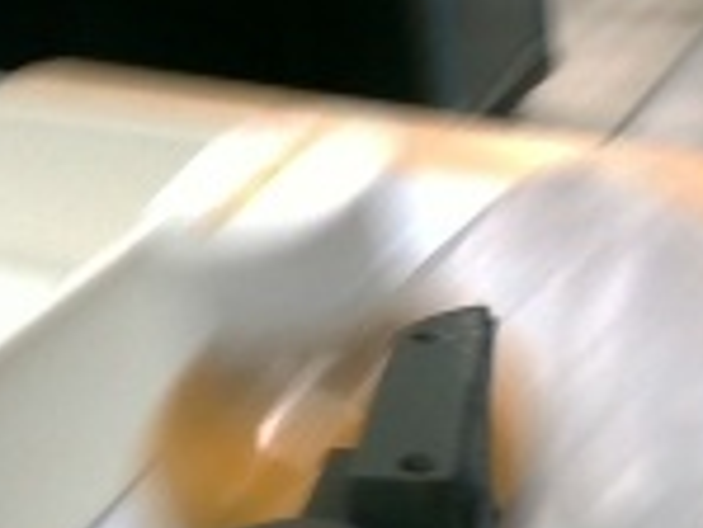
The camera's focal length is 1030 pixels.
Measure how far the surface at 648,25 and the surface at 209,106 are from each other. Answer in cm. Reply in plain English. Just about 211.0cm.
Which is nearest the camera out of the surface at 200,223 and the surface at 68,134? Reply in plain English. The surface at 200,223 is closer to the camera.
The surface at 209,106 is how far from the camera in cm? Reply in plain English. The camera is 67.3cm from the surface at 209,106.
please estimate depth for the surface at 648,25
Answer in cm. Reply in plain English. Roughly 254.6cm.
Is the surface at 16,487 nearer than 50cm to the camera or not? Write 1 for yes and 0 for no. 1
